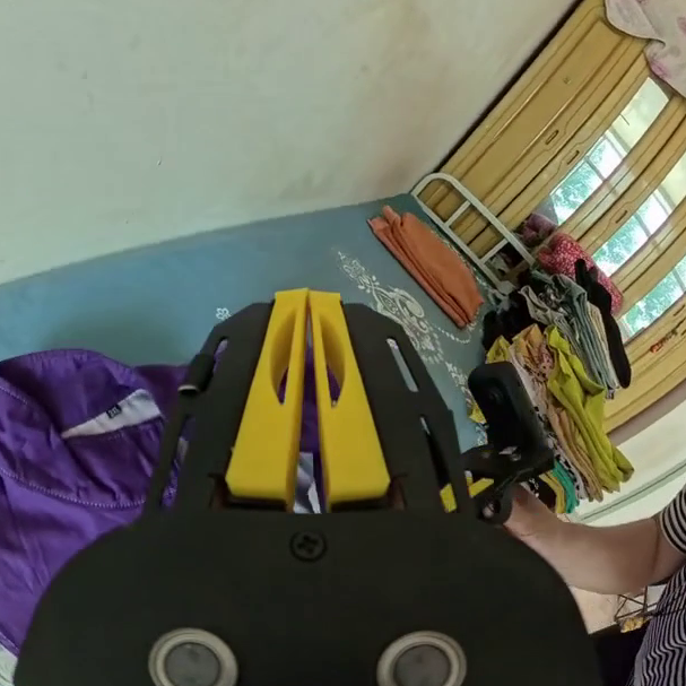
Depth reading at pixel (89,300)? Round it.

29 cm

Need depth of pixel (236,387) from the camera. Round it.

8 cm

Please estimate how far pixel (354,94) lies from pixel (216,180). Round it.

30 cm

Pixel (67,343) vs pixel (216,180): is the first one farther from the camera?

No

I'd like to know which is nearer the camera: pixel (215,132) or pixel (354,94).

Pixel (215,132)

If I'm looking through this camera, how far away is pixel (432,405)? Round it.

8 cm

Checking: how far is pixel (215,132) from pixel (89,300)? Round it.

26 cm

